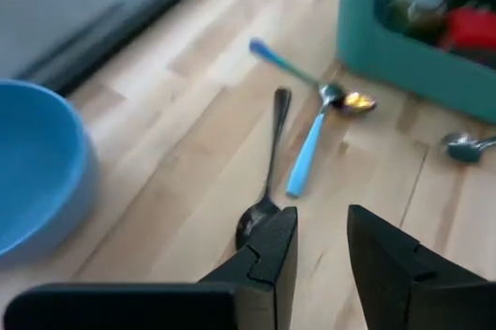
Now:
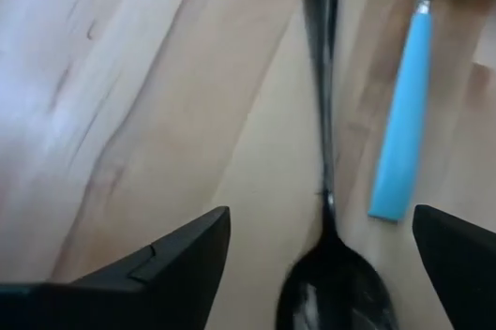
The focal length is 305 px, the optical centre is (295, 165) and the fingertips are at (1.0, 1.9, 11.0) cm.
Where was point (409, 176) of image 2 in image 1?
[305, 178]
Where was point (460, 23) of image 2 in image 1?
[339, 124]
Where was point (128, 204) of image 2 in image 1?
[178, 174]
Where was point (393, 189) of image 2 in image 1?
[298, 183]
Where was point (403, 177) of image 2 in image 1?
[303, 178]
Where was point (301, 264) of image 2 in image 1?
[252, 207]
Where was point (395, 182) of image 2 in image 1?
[299, 180]
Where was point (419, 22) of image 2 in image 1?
[318, 119]
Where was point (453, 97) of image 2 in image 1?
[331, 152]
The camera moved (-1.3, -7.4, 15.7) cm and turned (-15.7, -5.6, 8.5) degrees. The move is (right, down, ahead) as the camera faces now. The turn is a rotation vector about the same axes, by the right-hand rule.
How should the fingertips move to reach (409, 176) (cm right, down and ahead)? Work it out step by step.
Match in image 1: (305, 178)
Lens distortion: small
Corrected for the turn = (305, 178) rotated by (15.7, 5.6, -8.5) degrees = (331, 89)
Shift in y = 89 − 176 = -87 px
Pixels from centre = 89 − 165 = -76 px
Depth = (focal length × move down − pixels from centre × move ahead) ÷ shift = (305 × (-7.4) − (-76) × 15.7) ÷ (-87) = (-2257 − (-1193.2)) ÷ (-87) = -1063.8 ÷ (-87) = 12.2 cm
Right of the camera = (x − centre x) × depth ÷ focal length = (409 − 295) × 12.2 ÷ 305 = 4.6 cm
Down from the camera = (y − centre y) × depth ÷ focal length = (176 − 165) × 12.2 ÷ 305 = 0.4 cm
From the fingertips = (right, down, depth) − fingertips = (4.6, 0.4, 12.2) − (1.0, 1.9, 11.0) = (3.6, -1.5, 1.2) cm
If I closed now, would that point be between the fingertips? no
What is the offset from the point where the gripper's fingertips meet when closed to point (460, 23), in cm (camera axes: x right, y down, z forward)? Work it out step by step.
Match in image 1: (339, 124)
Lens distortion: small
Corrected for the turn = (339, 124) rotated by (15.7, 5.6, -8.5) degrees = (361, 22)
Shift in x = 361 − 460 = -99 px
Pixels from centre = 361 − 295 = 66 px
Depth = (focal length × move right − pixels from centre × move ahead) ÷ shift = (305 × (-1.3) − 66 × 15.7) ÷ (-99) = (-396.5 − 1036.2) ÷ (-99) = -1432.7 ÷ (-99) = 14.5 cm
Right of the camera ≈ 8.0 cm
Down from the camera ≈ -6.8 cm
From the fingertips = (right, down, depth) − fingertips = (8.0, -6.8, 14.5) − (1.0, 1.9, 11.0) = (7.0, -8.7, 3.5) cm
If I closed now, would that point be between the fingertips? no
